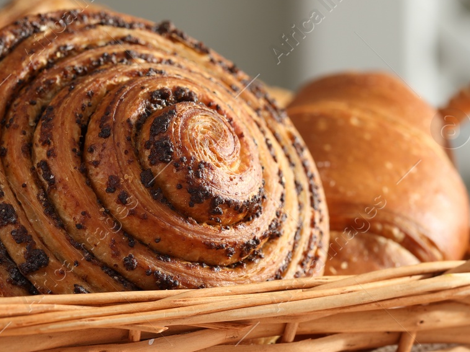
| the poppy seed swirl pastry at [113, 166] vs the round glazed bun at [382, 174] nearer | the poppy seed swirl pastry |
